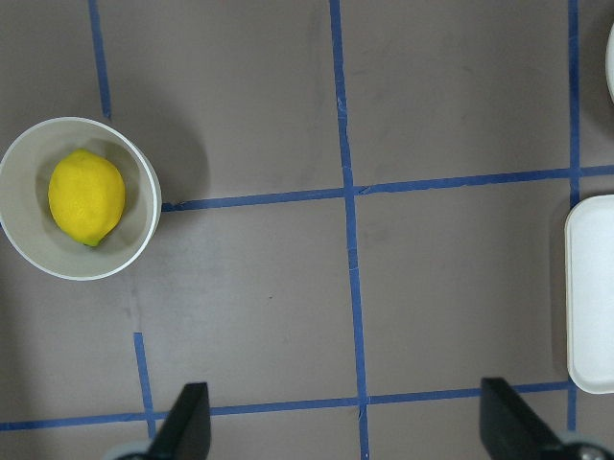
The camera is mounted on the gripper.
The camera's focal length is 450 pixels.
Input: What's the horizontal offset of the bowl seen at (31, 158) from the tool tip in this view? Roughly is fine. Say it as you would aloud.
Output: Left: twenty-eight centimetres
Input: Measured only along the gripper's pointing direction, how far away from the fingertips is the bowl seen at (31, 158)? Roughly is fine. Say it as you would aloud.
Output: Twenty-eight centimetres
